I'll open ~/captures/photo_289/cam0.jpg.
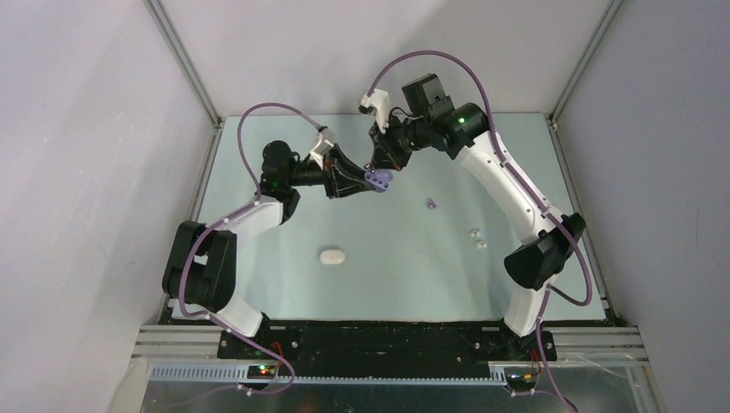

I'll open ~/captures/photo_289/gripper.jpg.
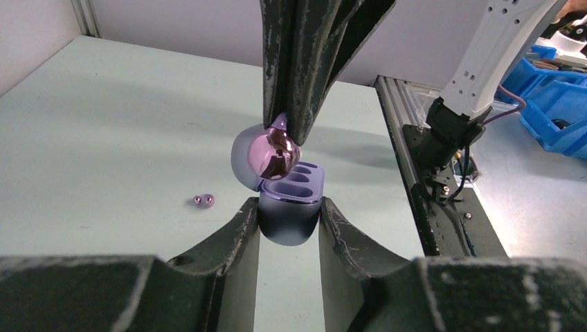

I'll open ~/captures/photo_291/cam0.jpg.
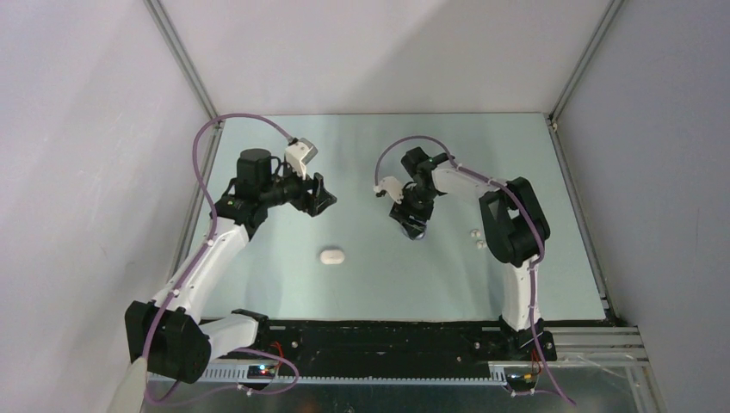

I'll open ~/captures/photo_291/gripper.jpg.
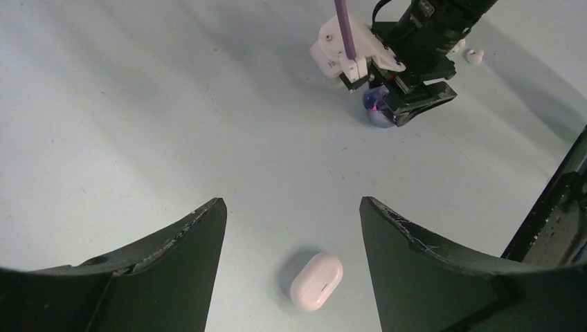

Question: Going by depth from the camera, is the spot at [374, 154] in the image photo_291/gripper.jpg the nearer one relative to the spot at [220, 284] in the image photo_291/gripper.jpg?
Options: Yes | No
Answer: No

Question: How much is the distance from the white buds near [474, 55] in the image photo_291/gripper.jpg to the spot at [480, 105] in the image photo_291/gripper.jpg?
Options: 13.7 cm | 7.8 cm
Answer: 7.8 cm

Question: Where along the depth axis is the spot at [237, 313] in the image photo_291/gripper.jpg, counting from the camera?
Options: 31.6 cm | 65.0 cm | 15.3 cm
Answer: 31.6 cm

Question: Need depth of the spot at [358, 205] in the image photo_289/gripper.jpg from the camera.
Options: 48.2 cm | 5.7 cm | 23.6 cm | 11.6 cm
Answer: 48.2 cm

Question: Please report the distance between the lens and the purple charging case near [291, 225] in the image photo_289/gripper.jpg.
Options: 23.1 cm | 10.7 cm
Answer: 10.7 cm

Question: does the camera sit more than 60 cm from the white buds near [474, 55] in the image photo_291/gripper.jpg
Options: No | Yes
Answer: No

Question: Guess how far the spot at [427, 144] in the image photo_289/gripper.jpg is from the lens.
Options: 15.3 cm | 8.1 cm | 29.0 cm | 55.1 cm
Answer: 55.1 cm

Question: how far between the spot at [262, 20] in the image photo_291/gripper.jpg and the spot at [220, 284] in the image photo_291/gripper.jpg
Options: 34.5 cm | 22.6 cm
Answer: 34.5 cm

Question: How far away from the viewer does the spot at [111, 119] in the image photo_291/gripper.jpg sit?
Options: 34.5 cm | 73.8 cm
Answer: 34.5 cm

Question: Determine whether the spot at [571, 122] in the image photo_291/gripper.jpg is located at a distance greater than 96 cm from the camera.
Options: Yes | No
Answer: No

